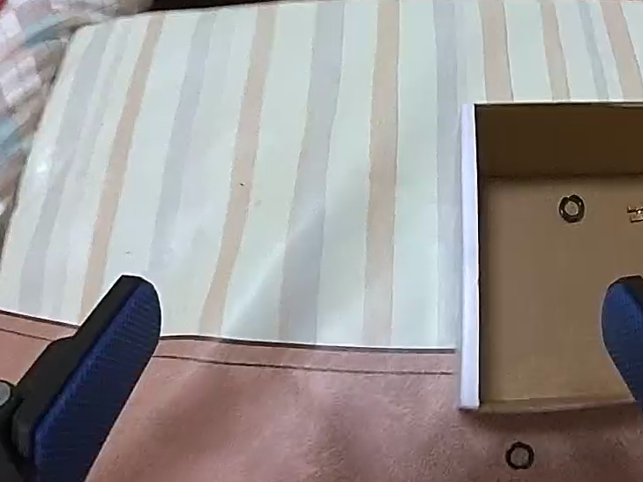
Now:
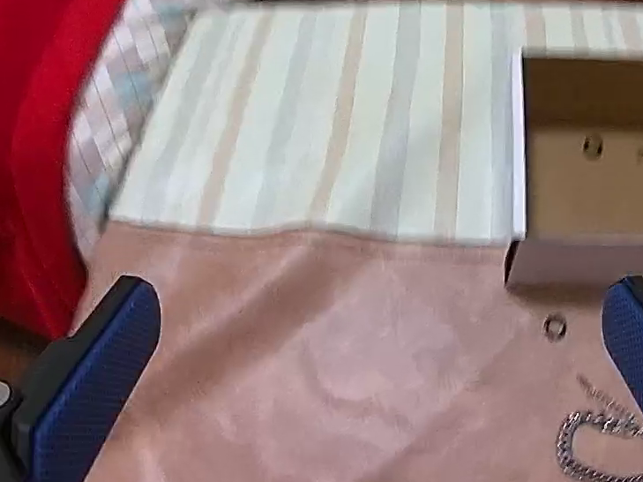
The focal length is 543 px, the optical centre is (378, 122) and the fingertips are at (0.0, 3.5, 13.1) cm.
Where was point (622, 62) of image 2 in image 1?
[614, 105]
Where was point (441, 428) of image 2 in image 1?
out of view
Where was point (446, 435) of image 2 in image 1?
out of view
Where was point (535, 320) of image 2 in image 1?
[495, 449]
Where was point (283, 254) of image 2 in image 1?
[174, 373]
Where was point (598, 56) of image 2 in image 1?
[583, 99]
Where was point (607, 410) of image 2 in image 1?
out of view
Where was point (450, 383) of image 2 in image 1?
out of view
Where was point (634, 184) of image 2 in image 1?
[623, 252]
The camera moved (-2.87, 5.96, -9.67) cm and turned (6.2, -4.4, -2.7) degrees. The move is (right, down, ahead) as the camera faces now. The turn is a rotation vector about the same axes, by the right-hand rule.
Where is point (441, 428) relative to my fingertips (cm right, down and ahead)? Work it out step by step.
In image 1: out of view, so can't triangulate
Depth ~ 25.6 cm
Right of the camera ~ 3.4 cm
Down from the camera ~ 16.4 cm
Offset = (right, down, depth) - fingertips = (3.4, 16.4, 25.6) - (0.0, 3.5, 13.1) = (3.4, 12.9, 12.5) cm
Is that point where the fingertips would close? no
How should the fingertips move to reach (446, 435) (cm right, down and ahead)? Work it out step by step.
In image 1: out of view, so can't triangulate
Depth ~ 25.3 cm
Right of the camera ~ 3.7 cm
Down from the camera ~ 16.7 cm
Offset = (right, down, depth) - fingertips = (3.7, 16.7, 25.3) - (0.0, 3.5, 13.1) = (3.7, 13.2, 12.2) cm
Is that point where the fingertips would close? no
